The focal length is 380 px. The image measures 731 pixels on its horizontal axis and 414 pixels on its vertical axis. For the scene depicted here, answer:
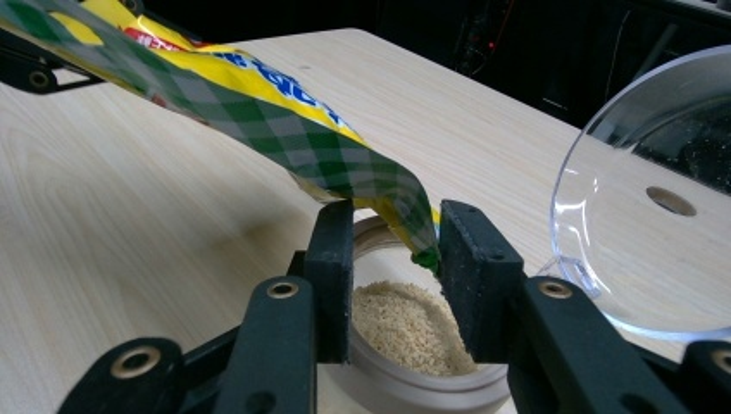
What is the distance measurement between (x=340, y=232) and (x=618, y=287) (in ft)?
0.322

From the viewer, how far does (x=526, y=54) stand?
169.9 cm

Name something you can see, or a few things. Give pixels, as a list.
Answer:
- round container (414, 363)

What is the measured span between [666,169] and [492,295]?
9.4 cm

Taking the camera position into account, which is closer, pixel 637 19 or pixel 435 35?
pixel 637 19

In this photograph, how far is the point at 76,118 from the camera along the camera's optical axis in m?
0.326

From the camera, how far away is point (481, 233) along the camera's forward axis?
87 mm

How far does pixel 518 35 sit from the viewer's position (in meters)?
1.713

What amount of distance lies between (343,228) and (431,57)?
5.964ft

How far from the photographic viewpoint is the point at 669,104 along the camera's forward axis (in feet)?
0.392

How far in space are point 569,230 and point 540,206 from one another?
0.753 feet

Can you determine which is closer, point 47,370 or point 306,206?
point 47,370

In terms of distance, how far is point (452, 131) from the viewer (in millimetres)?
430

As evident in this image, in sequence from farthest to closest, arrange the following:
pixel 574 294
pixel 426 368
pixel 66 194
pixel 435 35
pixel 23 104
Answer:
pixel 435 35
pixel 23 104
pixel 66 194
pixel 426 368
pixel 574 294

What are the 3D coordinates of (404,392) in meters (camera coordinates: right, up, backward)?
(0.011, -0.051, -0.103)

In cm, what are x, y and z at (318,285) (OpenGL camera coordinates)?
(-0.9, -1.5, -7.5)

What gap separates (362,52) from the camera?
57.7cm

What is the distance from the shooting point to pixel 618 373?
0.052 metres
